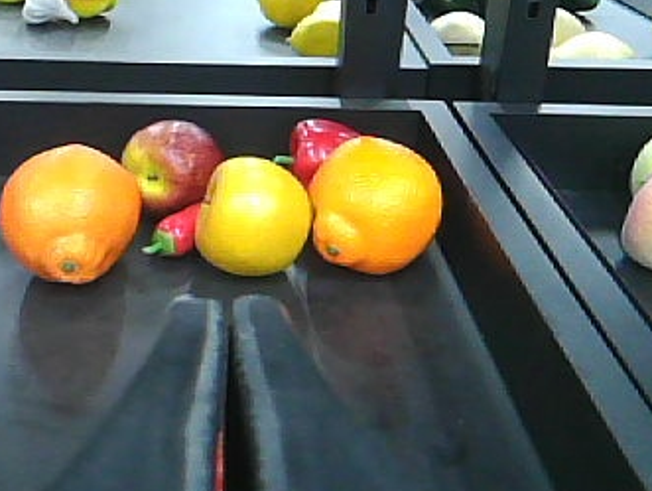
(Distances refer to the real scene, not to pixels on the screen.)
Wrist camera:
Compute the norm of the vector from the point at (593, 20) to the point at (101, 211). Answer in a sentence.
The 3D distance between the point at (593, 20) and the point at (101, 211) comes to 90.8 centimetres.
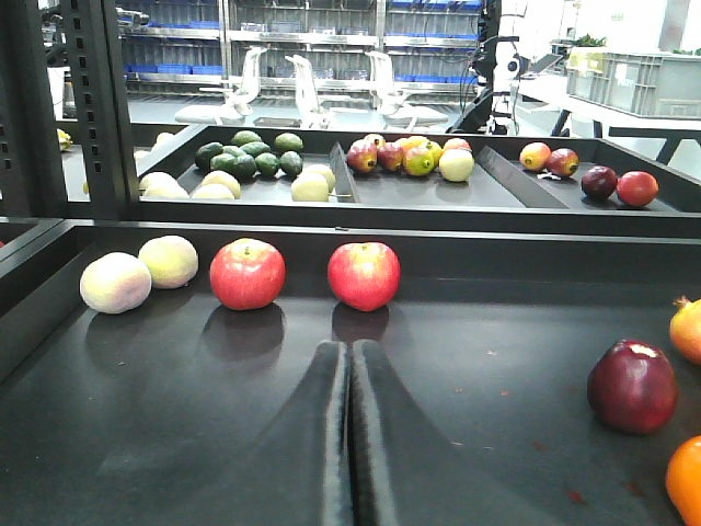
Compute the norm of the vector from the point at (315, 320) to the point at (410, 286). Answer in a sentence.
The 3D distance between the point at (315, 320) and the point at (410, 286) comes to 17.4 centimetres.
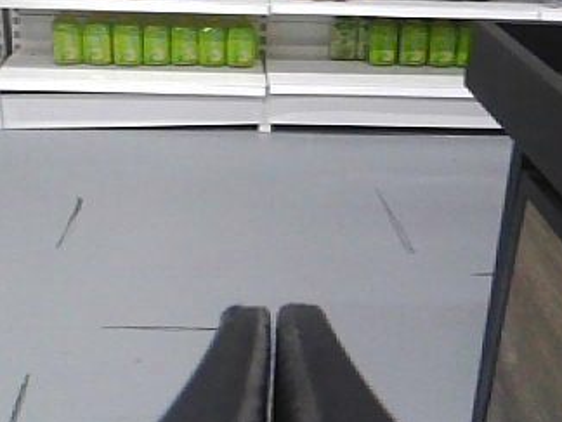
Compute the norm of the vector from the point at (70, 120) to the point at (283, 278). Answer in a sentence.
The 3D distance between the point at (70, 120) and the point at (283, 278) comes to 113.9 centimetres.
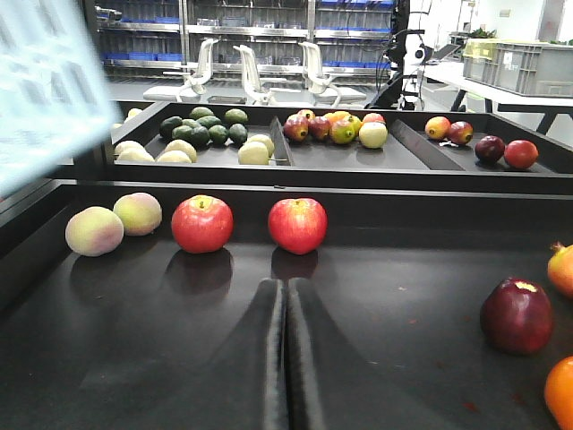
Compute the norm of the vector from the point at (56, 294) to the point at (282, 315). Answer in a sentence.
The 3D distance between the point at (56, 294) and the point at (282, 315) comes to 60.4 centimetres.
